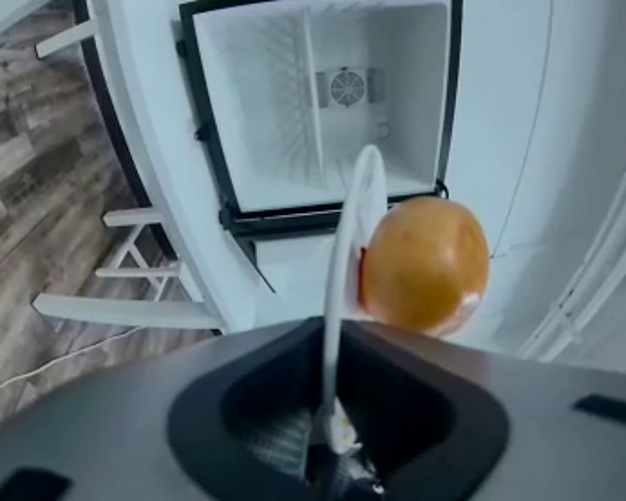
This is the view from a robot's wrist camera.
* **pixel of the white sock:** can't see any white sock
